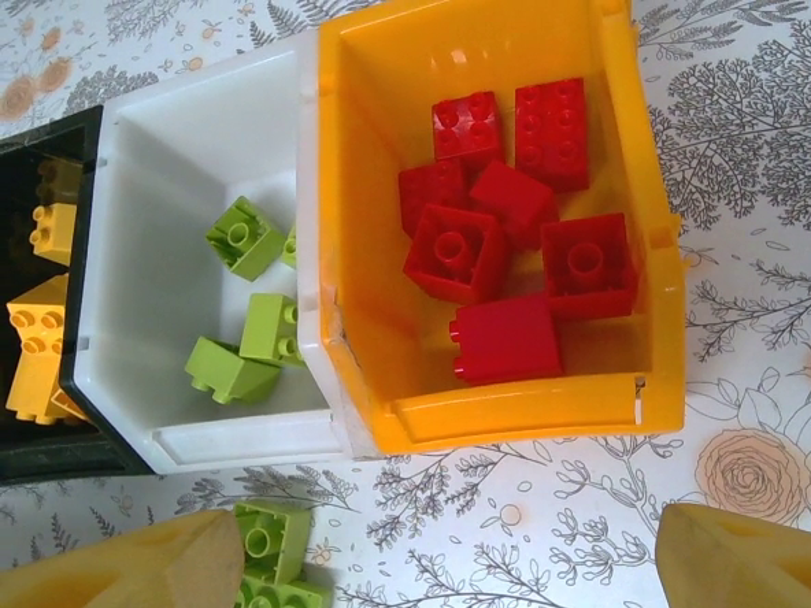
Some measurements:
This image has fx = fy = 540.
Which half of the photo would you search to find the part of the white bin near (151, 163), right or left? left
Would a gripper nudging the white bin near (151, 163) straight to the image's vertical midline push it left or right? right
